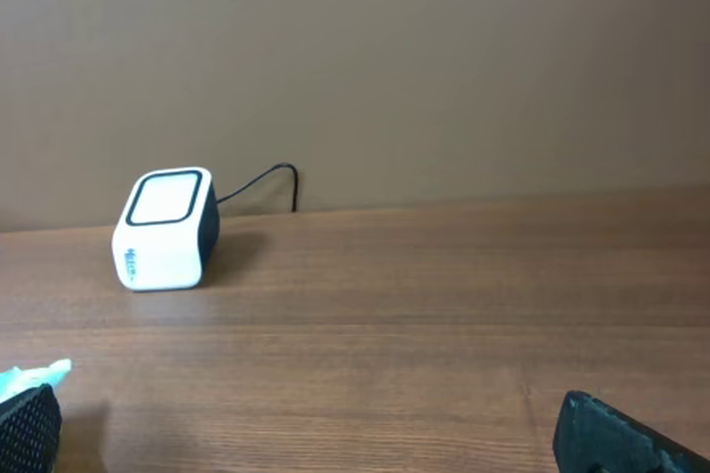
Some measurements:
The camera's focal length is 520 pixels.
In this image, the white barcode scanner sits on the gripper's left.
